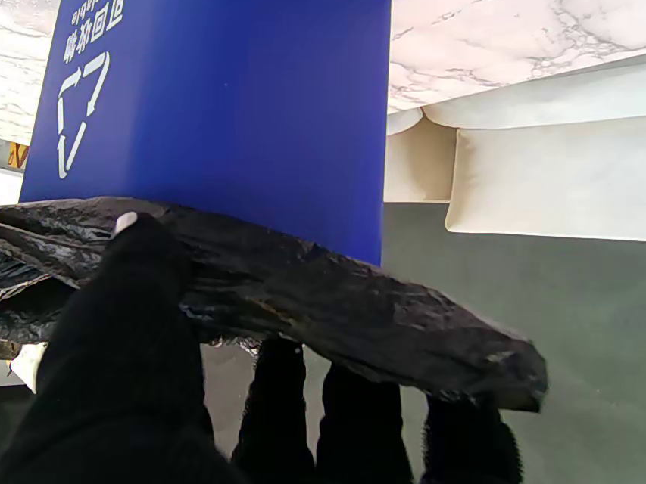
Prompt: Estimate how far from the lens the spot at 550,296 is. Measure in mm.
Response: 528

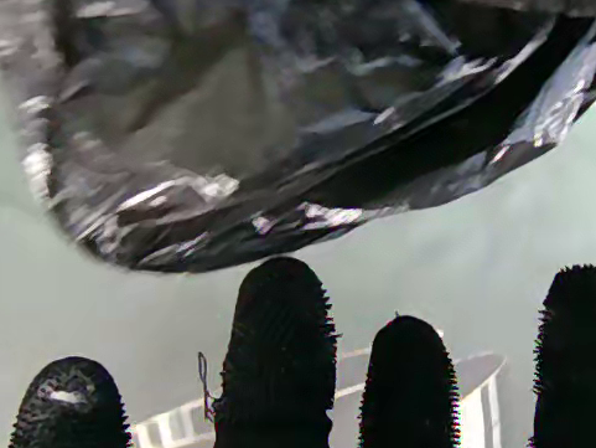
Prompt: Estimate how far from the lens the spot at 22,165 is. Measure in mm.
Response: 541

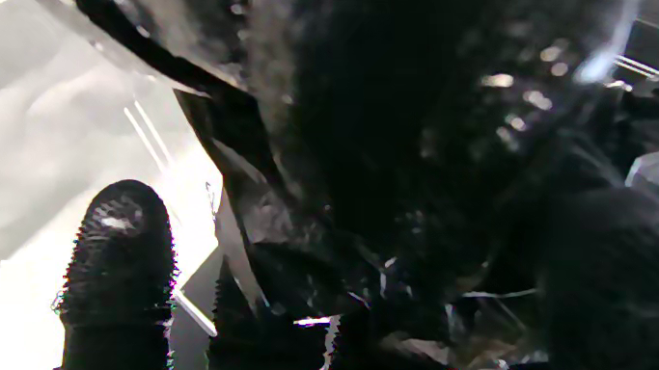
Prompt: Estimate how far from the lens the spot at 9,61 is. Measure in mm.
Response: 396

